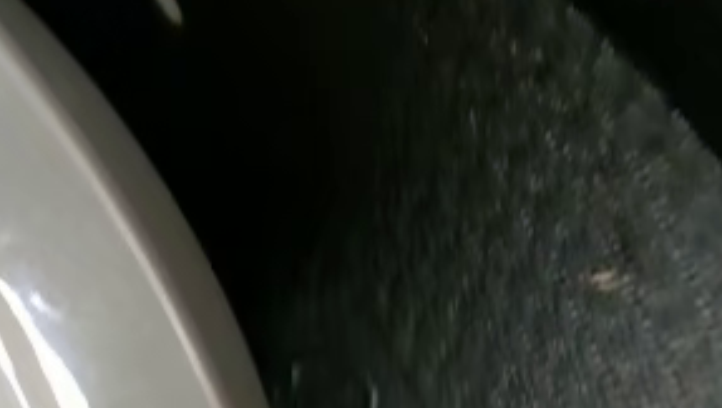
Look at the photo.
Along the camera's viewing axis, point column 96, row 127 is 106 mm out.
The range from the camera to point column 683, row 89 is 96 mm.
Point column 677, row 205 sits 99 mm from the camera.
Point column 96, row 127 lies at a distance from point column 406, row 227 of about 42 mm.
Point column 534, row 222 lies at a distance from point column 574, row 36 of about 22 mm.
Taking depth into account, point column 677, row 205 and point column 683, row 89 are 13 mm apart.
Point column 406, row 227 appears at a camera distance of 105 mm.
The distance between the lens and point column 534, row 222 is 103 mm.
